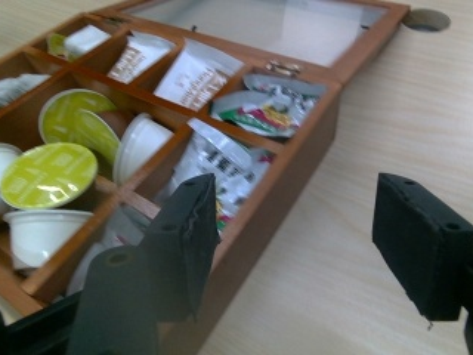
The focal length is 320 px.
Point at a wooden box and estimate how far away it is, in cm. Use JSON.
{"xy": [9, 123], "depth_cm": 22.2}
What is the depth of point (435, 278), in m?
0.070
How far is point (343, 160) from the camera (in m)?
0.233
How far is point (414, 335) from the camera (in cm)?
16.4
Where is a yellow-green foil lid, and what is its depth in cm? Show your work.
Location: (50, 175)
Edge pixels: (2, 179), (97, 172)
Apparent size = sqrt((97 - 2)**2 + (179 - 172)**2) = 95 px
True size ~ 5.4 cm
Depth = focal length * true size / apparent size = 320 * 5.4 / 95 = 18.2 cm
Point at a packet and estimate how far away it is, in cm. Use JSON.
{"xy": [203, 70], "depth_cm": 23.7}
